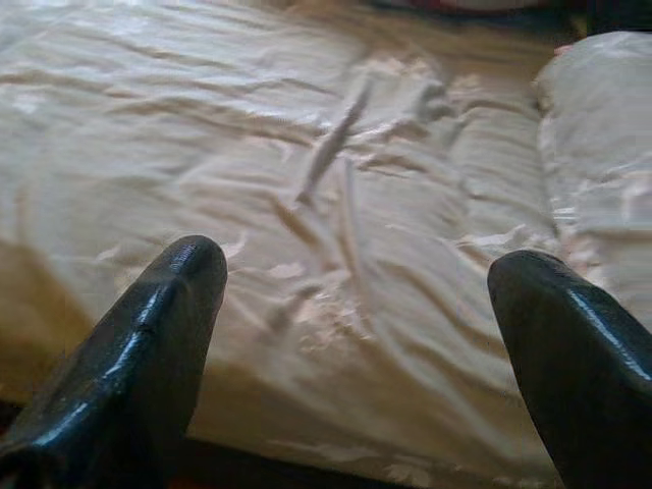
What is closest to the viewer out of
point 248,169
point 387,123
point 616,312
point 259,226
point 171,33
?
point 616,312

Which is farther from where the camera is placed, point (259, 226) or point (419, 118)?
point (419, 118)

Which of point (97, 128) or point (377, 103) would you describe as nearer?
point (97, 128)

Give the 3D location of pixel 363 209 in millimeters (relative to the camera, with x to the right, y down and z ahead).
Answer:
(37, -34, 418)

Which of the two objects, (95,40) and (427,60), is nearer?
(95,40)

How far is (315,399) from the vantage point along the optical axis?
0.316m

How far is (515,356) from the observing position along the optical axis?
90 mm

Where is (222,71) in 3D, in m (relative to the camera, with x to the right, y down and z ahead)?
(-0.139, -0.230, 0.549)

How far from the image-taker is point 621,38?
1.714ft

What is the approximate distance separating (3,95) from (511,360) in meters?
0.570

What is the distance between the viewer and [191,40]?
58.9 cm

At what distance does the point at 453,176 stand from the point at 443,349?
22.9 centimetres

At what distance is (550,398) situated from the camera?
7.7cm

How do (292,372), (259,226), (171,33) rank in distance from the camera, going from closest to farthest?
(292,372)
(259,226)
(171,33)

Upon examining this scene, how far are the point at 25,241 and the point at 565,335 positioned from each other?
1.300 feet

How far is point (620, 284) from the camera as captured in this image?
32.0 centimetres

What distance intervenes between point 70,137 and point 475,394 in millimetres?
458

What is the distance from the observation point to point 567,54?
0.567 metres

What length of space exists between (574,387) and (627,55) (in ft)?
1.933

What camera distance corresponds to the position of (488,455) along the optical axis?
1.030ft

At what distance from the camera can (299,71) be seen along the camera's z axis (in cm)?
57.8

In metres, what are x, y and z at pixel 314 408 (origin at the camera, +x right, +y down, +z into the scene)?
(-0.009, 0.129, 0.317)

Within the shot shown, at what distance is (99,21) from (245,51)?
0.693ft
